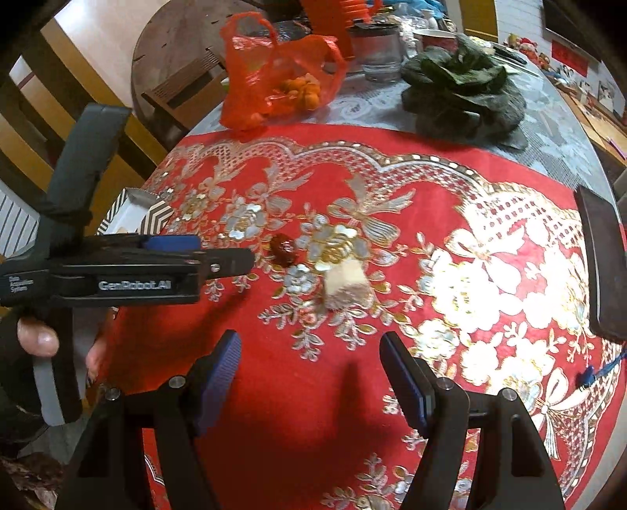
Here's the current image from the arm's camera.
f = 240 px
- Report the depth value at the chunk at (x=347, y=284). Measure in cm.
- 15.0 cm.
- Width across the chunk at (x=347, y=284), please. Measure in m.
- 0.029 m.
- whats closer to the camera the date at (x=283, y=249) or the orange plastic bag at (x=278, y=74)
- The date.
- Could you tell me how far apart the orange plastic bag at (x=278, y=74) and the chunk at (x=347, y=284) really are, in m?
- 0.417 m.
